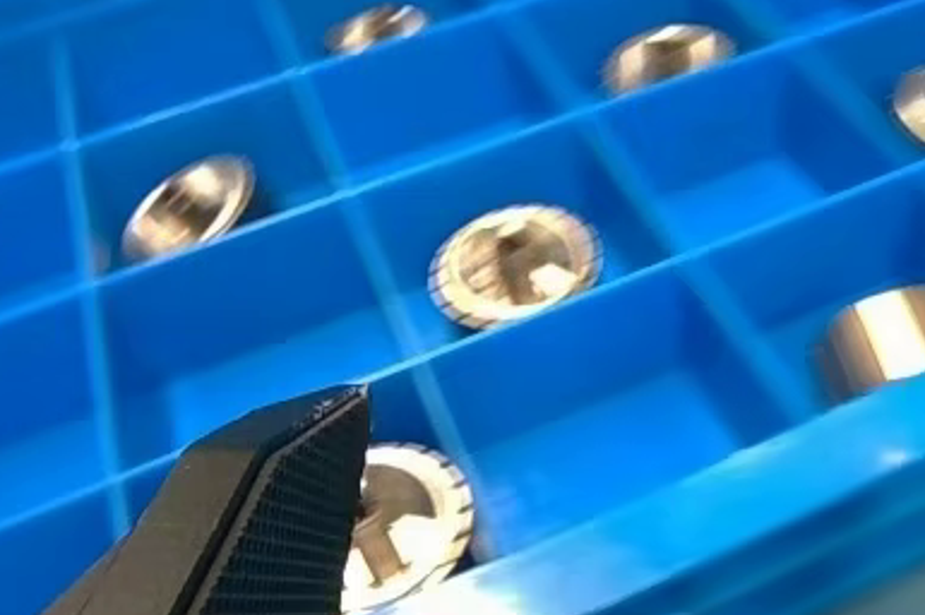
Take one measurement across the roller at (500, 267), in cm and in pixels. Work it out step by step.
Actual size ≈ 3.5 cm
Edges: (436, 296), (590, 228)
Size in the image = sqrt((590 - 436)^2 + (296 - 228)^2) = 168 px
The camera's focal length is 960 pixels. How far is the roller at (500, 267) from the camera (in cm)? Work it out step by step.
Depth = focal length * actual size / size in the image = 960 * 3.5 / 168 = 20.0 cm
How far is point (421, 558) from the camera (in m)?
0.147
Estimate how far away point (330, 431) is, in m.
0.092
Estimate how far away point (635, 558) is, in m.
0.121
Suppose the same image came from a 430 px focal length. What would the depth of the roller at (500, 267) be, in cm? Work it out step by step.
Depth = focal length * actual size / size in the image = 430 * 3.5 / 168 = 9.0 cm
